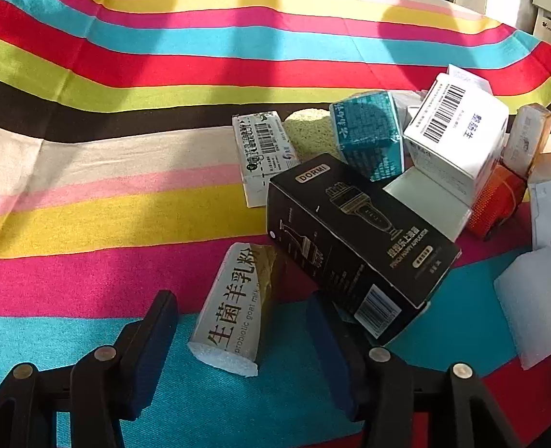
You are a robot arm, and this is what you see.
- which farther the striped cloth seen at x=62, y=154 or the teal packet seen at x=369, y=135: striped cloth
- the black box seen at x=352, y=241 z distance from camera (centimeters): 11
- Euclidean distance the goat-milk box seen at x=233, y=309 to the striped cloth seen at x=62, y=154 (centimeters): 21
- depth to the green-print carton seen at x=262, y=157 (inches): 6
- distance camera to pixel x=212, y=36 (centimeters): 33
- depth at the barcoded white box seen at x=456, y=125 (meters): 0.10
